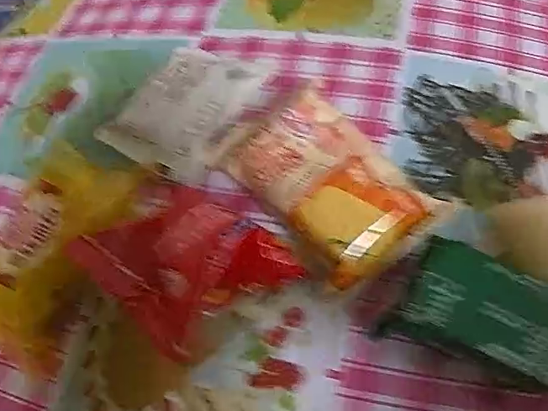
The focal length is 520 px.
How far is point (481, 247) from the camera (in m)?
0.221
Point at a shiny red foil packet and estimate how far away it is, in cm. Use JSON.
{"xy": [180, 267], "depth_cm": 16.7}
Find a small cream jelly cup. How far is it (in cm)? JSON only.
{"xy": [541, 234], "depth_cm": 19.1}
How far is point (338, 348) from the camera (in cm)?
20.7
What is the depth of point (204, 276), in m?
0.169
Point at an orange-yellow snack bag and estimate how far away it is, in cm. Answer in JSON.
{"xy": [323, 183], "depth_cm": 19.4}
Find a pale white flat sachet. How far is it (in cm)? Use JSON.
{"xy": [188, 108], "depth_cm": 23.5}
